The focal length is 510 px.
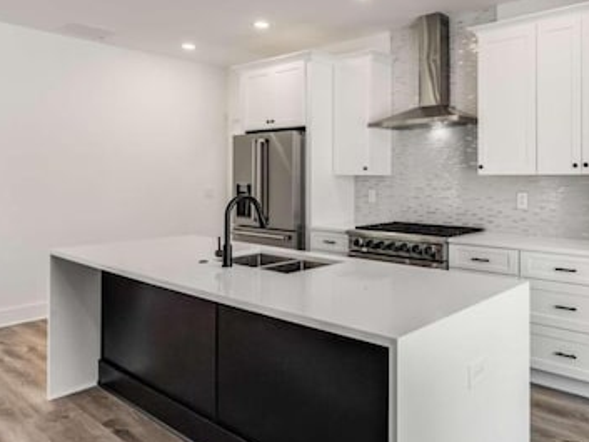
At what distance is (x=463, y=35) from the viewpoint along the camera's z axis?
12.9 ft

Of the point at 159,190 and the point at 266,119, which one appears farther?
the point at 159,190

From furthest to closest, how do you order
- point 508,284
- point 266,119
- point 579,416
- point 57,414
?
point 266,119
point 57,414
point 579,416
point 508,284

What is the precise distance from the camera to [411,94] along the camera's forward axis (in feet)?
14.4

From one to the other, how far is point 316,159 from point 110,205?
2.33 meters

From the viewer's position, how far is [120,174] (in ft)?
18.7

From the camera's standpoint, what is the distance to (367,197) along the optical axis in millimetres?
4926

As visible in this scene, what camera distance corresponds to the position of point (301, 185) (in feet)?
15.2

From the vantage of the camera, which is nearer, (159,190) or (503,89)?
(503,89)

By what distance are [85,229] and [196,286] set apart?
3664 millimetres

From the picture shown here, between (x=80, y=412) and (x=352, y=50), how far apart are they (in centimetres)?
370

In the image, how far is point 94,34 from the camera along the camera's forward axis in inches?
199

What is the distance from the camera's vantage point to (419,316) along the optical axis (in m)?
1.61

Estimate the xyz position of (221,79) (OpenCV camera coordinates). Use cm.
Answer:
(-88, -178, 645)

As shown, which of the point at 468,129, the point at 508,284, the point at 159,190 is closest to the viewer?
the point at 508,284

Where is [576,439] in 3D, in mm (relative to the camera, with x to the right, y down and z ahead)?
(1412, 1095, 2437)

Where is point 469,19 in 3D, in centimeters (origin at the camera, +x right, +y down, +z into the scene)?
(143, -166, 388)

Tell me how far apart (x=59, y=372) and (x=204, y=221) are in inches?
126

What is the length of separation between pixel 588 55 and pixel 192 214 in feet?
15.3

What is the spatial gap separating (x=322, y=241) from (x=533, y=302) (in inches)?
77.5

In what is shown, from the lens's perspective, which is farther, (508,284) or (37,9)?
(37,9)

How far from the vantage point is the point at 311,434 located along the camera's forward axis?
202 centimetres

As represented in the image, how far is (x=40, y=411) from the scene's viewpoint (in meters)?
3.22
